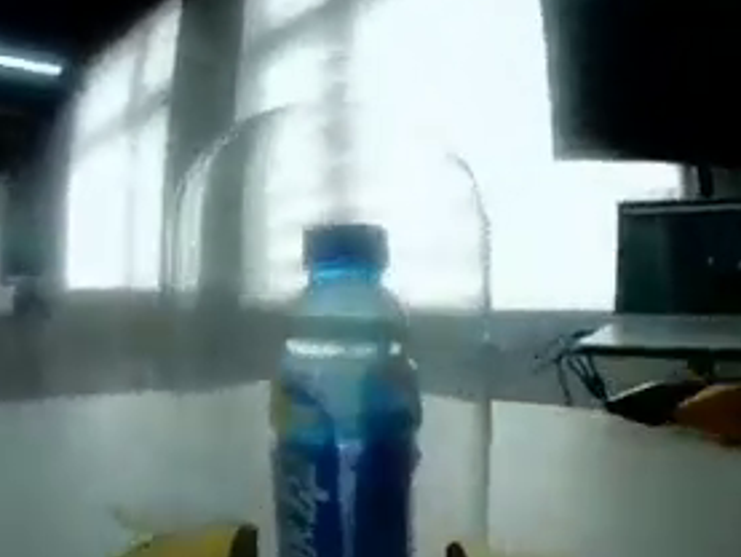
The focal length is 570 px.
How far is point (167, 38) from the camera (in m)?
2.926
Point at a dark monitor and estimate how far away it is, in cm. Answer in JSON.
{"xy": [683, 73], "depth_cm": 87.0}
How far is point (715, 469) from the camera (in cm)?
54.0
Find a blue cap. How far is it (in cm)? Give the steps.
Location: (333, 242)
Edge pixels: (303, 246), (386, 246)
Span in the image = 386 − 303 = 83 px
Physical span ≈ 3.6 cm
Depth = focal length × physical span ÷ span in the image = 570 × 3.6 ÷ 83 = 24.7 cm
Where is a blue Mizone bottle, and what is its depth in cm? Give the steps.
Location: (346, 394)
Edge pixels: (274, 443), (415, 443)
Span in the image = 415 − 274 = 141 px
Physical span ≈ 6.3 cm
Depth = focal length × physical span ÷ span in the image = 570 × 6.3 ÷ 141 = 25.5 cm
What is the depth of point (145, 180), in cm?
292.7
